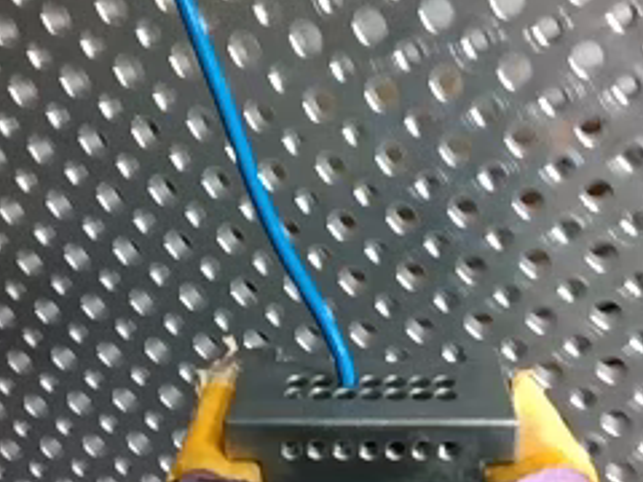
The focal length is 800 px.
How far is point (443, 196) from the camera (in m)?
0.253
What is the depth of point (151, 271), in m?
0.287
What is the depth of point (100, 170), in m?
0.276
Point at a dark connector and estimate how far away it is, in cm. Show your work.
Position in the image: (373, 405)
Edges: (226, 417), (513, 417)
Size in the image = 513 - 226 = 287 px
Real size ≈ 4.0 cm
Depth = focal length · real size / size in the image = 800 · 4.0 / 287 = 11.1 cm
